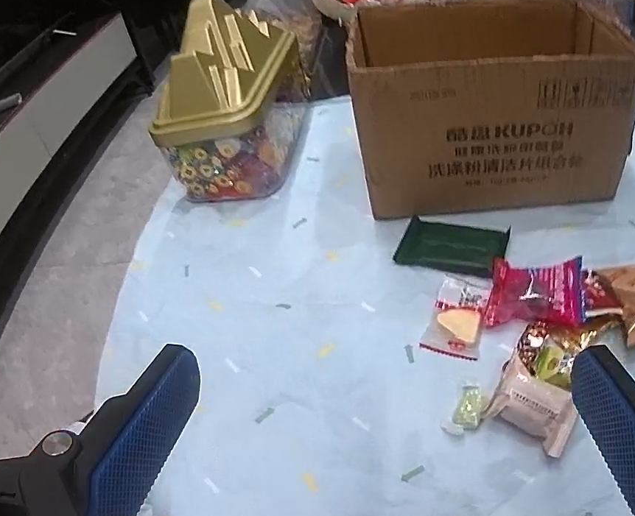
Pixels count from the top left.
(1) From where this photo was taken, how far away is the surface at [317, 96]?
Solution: Around 23.3 inches.
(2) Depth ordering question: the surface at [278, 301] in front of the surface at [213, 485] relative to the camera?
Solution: no
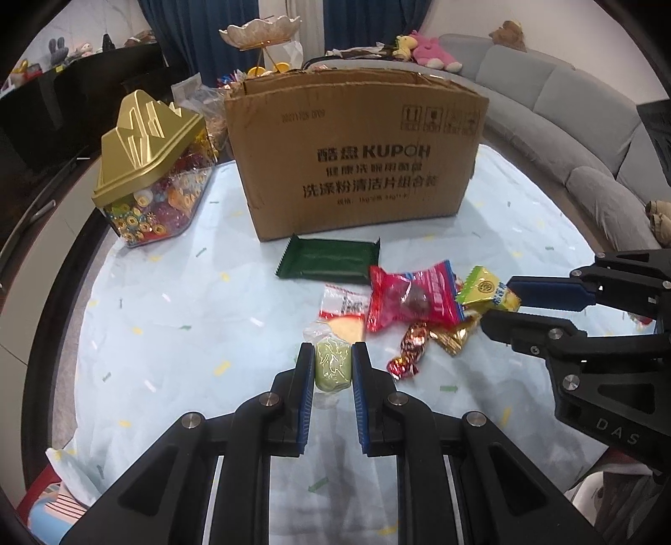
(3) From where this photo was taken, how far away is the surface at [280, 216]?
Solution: Around 9.3 inches.
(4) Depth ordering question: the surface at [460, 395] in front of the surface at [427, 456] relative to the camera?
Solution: no
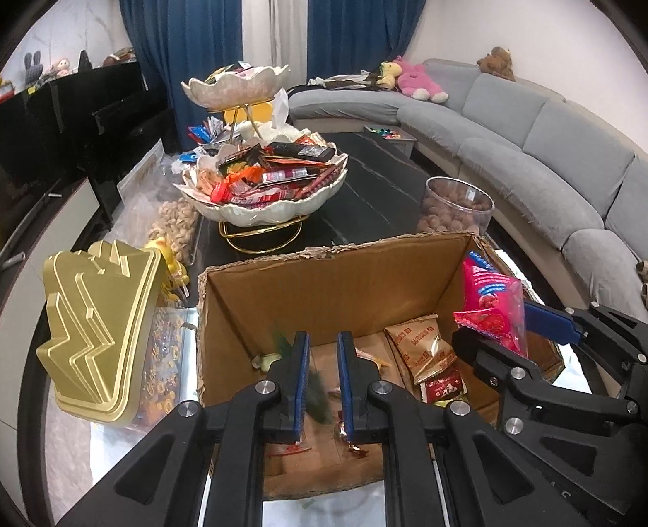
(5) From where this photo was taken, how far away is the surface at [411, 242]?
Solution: Around 7.8 inches.
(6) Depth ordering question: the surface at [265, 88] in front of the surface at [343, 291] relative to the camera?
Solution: no
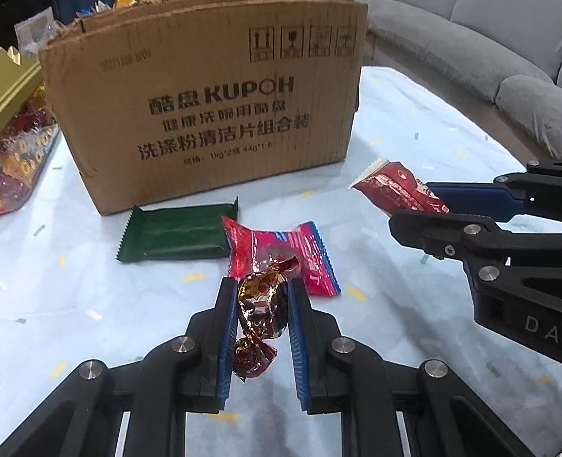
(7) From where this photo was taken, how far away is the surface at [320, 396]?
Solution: Around 2.7 inches.
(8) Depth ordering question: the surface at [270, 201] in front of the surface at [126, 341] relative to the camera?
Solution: no
